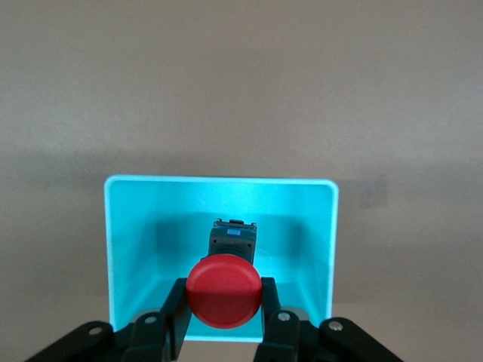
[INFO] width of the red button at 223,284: 3.8 centimeters
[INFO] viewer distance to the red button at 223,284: 14.9 centimeters
